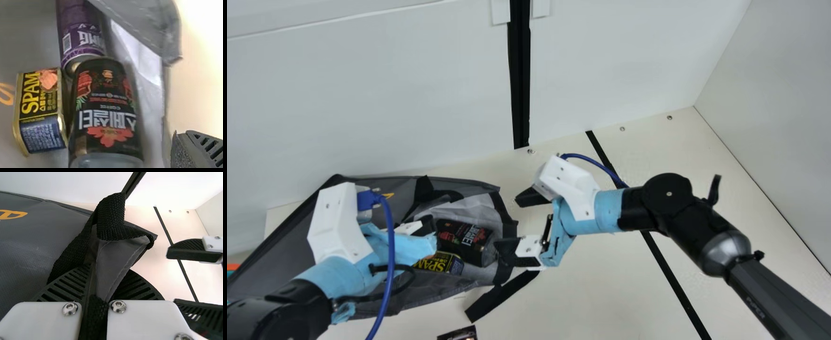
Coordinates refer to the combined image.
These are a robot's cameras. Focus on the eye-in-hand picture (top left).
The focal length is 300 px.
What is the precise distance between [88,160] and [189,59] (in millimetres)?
202

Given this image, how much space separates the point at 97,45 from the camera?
33.9 cm

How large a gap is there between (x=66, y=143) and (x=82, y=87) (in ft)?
0.20

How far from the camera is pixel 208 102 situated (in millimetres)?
343

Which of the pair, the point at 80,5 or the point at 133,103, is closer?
the point at 133,103

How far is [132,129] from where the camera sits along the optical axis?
26.9cm

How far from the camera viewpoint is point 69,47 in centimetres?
34.3

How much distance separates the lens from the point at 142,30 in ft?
0.55

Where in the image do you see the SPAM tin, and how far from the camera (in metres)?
(41, 110), 0.296 metres

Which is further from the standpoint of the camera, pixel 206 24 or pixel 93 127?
pixel 206 24

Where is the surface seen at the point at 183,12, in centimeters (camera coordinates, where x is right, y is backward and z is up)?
(9.8, -43.7, 9.8)

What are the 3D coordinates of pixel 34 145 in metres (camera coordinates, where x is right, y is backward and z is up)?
(-0.078, -0.297, -0.062)

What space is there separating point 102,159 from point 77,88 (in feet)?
0.27

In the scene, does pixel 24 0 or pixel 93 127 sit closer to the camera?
pixel 93 127

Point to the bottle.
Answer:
(105, 110)

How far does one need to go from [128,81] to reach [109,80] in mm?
26

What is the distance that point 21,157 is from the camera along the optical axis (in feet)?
0.99

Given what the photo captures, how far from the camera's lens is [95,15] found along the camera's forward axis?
0.38m

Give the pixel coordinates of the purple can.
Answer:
[78,25]

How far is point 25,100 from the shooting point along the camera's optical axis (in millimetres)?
307
